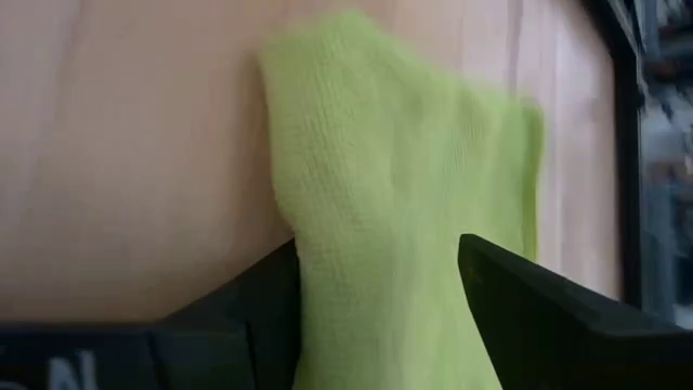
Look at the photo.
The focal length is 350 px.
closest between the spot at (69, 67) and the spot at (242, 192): The spot at (69, 67).
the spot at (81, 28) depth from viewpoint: 78 millimetres.
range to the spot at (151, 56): 87 millimetres.
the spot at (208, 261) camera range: 93 millimetres.
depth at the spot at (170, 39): 90 millimetres.
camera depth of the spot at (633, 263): 376 millimetres.
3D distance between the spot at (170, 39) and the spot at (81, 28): 19 millimetres.
